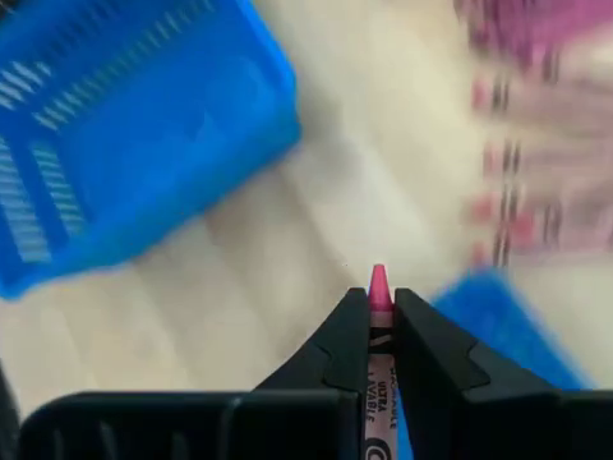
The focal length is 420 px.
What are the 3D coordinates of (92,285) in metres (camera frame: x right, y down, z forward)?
(-0.115, 0.030, 0.236)

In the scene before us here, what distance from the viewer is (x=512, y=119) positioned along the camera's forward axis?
17.5cm

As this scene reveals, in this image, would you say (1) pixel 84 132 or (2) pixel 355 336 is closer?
(2) pixel 355 336

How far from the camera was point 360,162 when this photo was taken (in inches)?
7.70

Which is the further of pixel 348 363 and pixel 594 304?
pixel 594 304

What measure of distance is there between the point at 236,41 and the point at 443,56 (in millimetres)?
109

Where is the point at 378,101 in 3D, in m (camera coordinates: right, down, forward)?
(0.035, -0.061, 0.196)

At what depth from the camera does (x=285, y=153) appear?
20.9 centimetres

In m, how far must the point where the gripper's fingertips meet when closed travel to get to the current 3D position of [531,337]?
0.048

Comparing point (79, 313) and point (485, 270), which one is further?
point (79, 313)

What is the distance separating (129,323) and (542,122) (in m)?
0.223

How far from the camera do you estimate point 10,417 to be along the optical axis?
0.239 metres

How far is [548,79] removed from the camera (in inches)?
6.77

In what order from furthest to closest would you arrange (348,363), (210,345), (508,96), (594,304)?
1. (210,345)
2. (508,96)
3. (594,304)
4. (348,363)

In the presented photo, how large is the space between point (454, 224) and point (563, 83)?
77mm

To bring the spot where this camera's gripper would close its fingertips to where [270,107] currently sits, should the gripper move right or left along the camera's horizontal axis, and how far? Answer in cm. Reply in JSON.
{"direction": "left", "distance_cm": 3.4}

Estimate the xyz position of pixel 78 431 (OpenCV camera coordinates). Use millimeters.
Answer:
(-19, 17, 37)

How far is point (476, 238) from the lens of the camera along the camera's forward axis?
0.173m

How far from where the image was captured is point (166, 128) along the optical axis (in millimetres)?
231

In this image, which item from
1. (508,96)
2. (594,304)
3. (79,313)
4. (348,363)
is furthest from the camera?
(79,313)

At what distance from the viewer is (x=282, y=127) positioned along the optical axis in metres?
0.175

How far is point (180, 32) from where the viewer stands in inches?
9.06

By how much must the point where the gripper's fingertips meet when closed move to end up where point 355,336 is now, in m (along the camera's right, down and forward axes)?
(-0.012, 0.001, -0.032)

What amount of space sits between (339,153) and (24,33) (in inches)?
5.96

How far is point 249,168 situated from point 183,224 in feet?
0.166

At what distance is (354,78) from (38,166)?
0.173 m

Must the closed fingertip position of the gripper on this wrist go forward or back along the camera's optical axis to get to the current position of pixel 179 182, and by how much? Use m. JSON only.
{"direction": "forward", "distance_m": 0.056}
